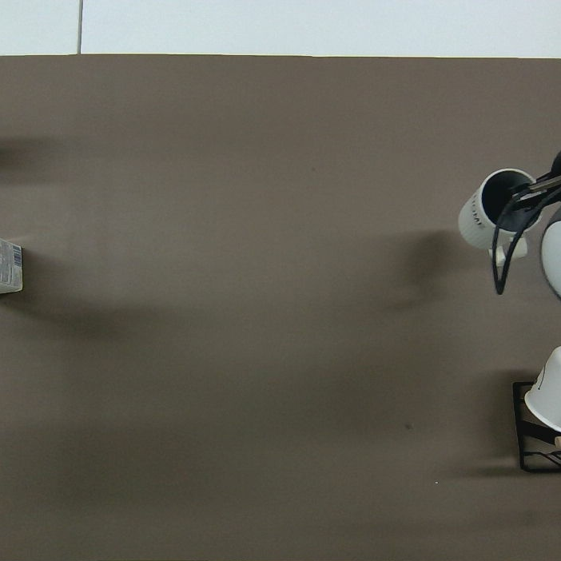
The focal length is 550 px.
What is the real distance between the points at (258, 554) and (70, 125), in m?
0.732
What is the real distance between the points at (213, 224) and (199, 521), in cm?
45.2
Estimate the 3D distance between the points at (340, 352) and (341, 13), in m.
0.562
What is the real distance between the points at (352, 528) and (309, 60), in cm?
73.8
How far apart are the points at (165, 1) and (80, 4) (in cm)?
14.3
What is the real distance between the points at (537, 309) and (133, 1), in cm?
82.7
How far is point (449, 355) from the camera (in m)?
0.843
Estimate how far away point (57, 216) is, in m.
0.867
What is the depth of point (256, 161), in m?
0.880
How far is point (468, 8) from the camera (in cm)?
91.4
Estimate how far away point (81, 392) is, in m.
0.837
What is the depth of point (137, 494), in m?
0.820
